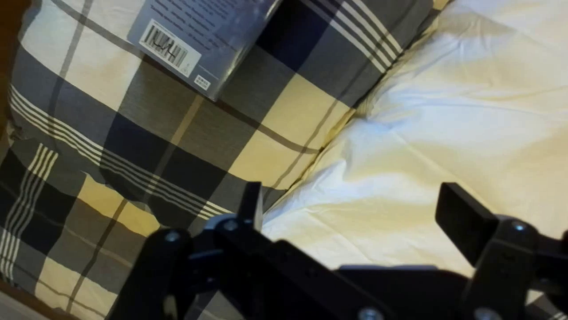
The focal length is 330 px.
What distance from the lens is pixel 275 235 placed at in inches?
19.24

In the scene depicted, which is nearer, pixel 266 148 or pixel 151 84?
pixel 151 84

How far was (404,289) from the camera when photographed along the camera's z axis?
8.8 cm

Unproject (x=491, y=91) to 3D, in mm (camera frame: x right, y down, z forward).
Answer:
(239, -82, 381)

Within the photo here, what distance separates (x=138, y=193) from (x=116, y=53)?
0.642 ft

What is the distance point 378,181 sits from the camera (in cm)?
44.1

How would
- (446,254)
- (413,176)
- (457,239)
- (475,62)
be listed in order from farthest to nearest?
1. (446,254)
2. (413,176)
3. (475,62)
4. (457,239)

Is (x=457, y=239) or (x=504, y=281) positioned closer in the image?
(x=504, y=281)

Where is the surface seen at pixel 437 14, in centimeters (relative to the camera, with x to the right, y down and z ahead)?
(18.8, -18.2, 40.5)

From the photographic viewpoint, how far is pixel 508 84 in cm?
37.4

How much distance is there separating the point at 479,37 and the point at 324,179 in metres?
0.256

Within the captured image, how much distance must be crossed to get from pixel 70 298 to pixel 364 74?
2.410ft

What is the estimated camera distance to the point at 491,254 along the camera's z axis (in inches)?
3.64

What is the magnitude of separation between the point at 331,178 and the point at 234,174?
0.442 feet

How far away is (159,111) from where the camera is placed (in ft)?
1.273

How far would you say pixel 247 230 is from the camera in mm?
114

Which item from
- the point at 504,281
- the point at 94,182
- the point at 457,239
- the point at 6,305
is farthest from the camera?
the point at 6,305

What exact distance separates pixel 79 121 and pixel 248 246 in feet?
1.329

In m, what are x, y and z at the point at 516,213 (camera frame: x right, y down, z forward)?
(0.286, 0.065, 0.405)

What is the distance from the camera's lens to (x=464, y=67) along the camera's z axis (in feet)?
1.275

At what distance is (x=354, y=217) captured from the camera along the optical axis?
46.6 centimetres

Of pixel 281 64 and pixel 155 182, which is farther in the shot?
pixel 155 182

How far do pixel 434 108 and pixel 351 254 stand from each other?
0.792 feet
